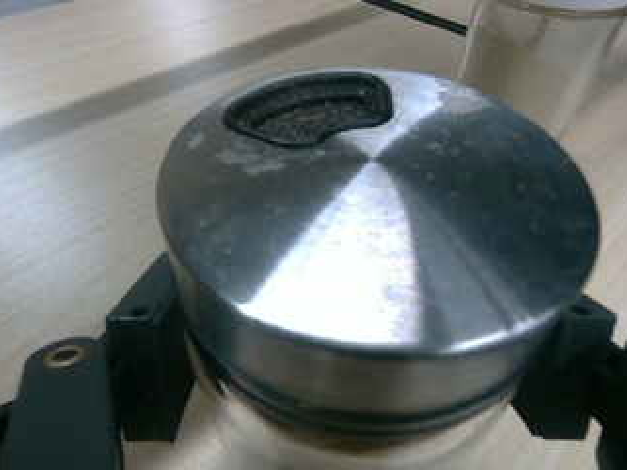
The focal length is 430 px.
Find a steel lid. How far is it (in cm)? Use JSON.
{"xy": [381, 232], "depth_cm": 5.8}
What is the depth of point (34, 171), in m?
0.26
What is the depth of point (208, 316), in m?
0.06
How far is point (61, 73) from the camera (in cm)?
34.6
